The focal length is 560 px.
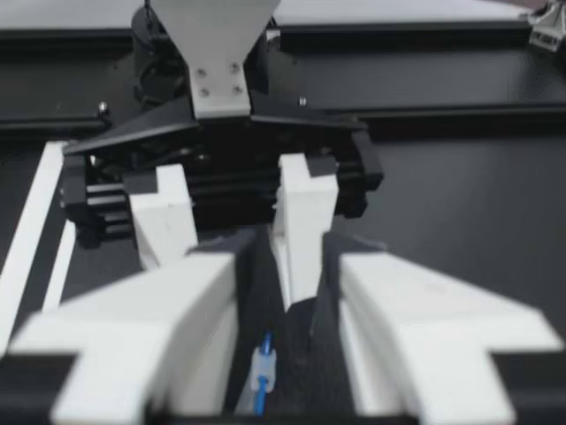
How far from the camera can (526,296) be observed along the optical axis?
439mm

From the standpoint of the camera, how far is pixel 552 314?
42.9 cm

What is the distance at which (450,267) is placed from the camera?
0.450 m
